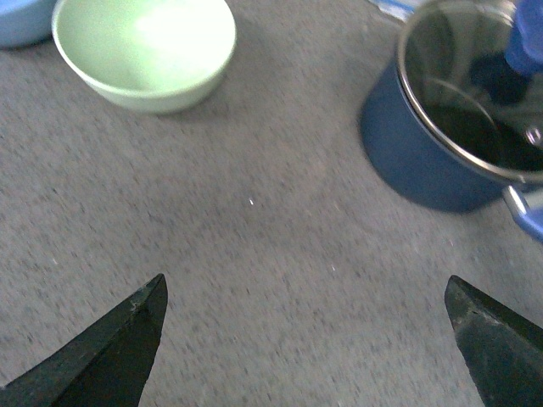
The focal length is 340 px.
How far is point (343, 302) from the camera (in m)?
0.267
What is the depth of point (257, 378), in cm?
23.9
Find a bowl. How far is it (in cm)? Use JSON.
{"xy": [153, 55], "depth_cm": 31.7}
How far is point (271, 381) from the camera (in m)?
0.240
